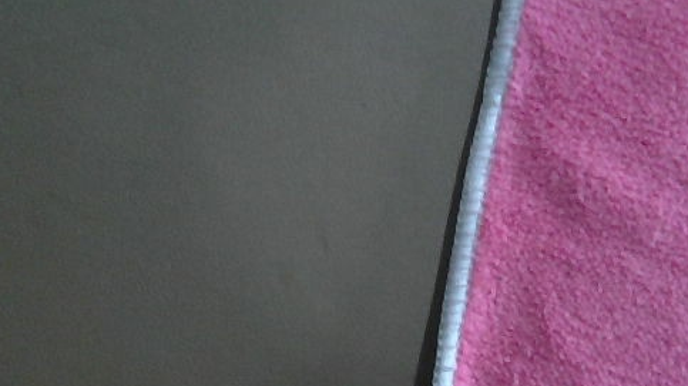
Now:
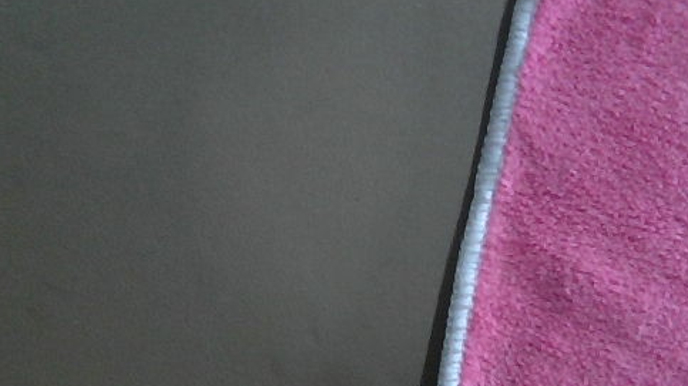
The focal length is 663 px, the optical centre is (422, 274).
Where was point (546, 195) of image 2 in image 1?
[557, 99]
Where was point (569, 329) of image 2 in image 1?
[582, 236]
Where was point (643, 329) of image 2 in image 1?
[657, 236]
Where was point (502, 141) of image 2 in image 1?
[511, 43]
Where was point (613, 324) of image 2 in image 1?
[627, 230]
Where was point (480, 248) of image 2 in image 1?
[490, 153]
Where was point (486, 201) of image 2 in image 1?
[496, 105]
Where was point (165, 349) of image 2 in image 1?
[165, 259]
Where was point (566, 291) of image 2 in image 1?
[578, 197]
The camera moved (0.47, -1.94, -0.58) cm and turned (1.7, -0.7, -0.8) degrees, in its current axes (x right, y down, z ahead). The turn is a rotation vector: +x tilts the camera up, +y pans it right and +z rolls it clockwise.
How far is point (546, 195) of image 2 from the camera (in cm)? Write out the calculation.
Same point in image 1: (557, 99)
Lens distortion: small
Without the rotation = (557, 99) rotated by (-1.7, 0.7, 0.8) degrees = (567, 121)
Shift in y = 121 - 195 = -74 px
Pixels from centre = 121 - 274 = -153 px
Depth = (focal length · move down - pixels from centre · move ahead) / shift = (663 · (-1.94) - (-153) · (-0.58)) / (-74) = (-1286.22 - 88.74) / (-74) = -1374.96 / (-74) = 18.6 cm
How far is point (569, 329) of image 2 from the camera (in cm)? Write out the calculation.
Same point in image 1: (582, 236)
Lens distortion: small
Without the rotation = (582, 236) rotated by (-1.7, 0.7, 0.8) degrees = (591, 258)
Shift in y = 258 - 329 = -71 px
Pixels from centre = 258 - 274 = -16 px
Depth = (focal length · move down - pixels from centre · move ahead) / shift = (663 · (-1.94) - (-16) · (-0.58)) / (-71) = (-1286.22 - 9.28) / (-71) = -1295.5 / (-71) = 18.2 cm
